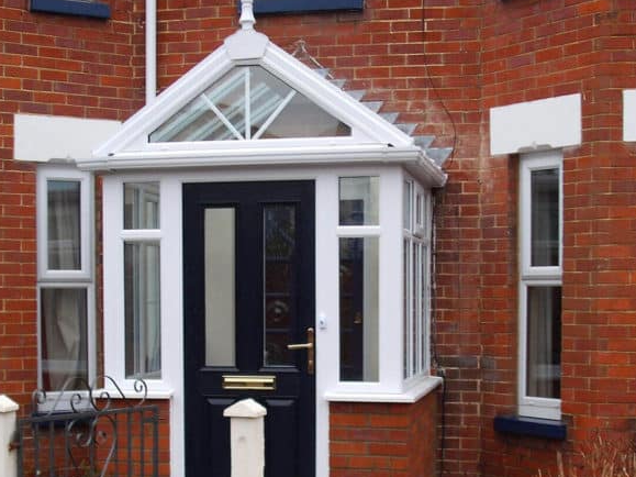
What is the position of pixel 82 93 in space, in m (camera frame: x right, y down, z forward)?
(-1.79, -1.10, 8.81)

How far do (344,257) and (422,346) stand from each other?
1.10 m

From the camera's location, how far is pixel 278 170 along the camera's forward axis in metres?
7.67

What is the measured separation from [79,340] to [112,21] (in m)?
2.47

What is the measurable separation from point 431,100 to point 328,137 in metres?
1.38

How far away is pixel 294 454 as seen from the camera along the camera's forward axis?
7.60 metres

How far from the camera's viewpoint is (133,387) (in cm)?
776

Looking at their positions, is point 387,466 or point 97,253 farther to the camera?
point 97,253

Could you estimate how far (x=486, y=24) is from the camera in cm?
860

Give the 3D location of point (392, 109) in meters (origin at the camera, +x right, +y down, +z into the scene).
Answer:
(0.56, -0.97, 8.73)

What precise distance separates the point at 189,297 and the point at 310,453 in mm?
1310

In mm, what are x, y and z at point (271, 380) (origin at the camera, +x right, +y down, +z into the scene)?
(-306, 944, 7689)

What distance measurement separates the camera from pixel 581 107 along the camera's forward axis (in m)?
7.87

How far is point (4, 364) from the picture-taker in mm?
8472

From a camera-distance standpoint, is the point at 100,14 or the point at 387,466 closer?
the point at 387,466

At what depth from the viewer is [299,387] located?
25.1ft

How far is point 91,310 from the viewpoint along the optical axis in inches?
346

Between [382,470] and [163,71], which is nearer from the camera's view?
[382,470]

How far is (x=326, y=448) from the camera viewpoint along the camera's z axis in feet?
24.7

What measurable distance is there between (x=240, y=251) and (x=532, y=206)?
85.9 inches

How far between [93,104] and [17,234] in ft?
3.82
